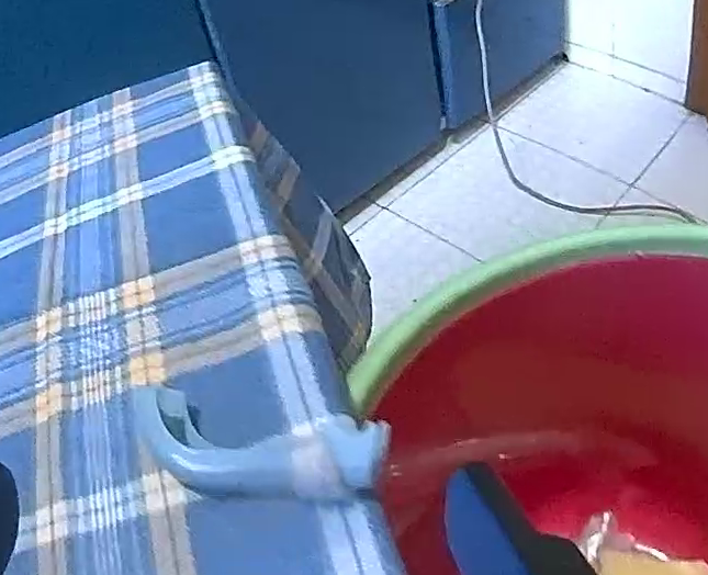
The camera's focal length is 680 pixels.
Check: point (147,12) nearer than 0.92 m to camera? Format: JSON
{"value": true}
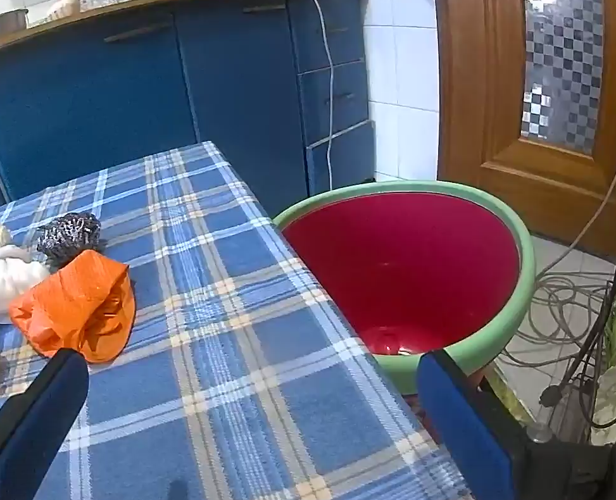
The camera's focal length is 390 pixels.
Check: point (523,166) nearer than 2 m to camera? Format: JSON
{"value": true}
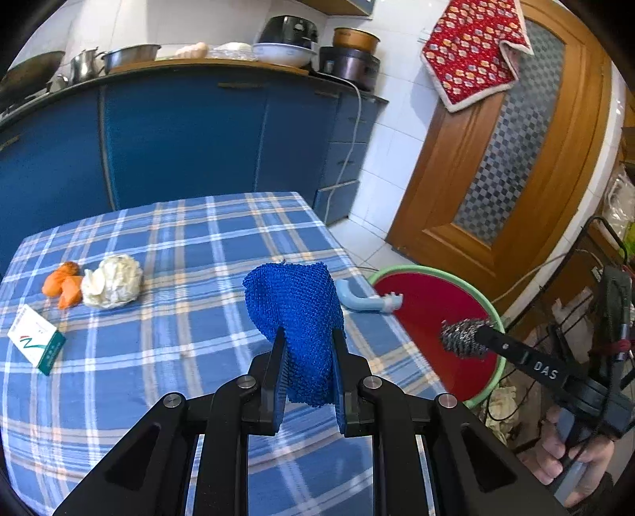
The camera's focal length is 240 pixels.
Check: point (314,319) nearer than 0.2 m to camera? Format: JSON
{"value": true}
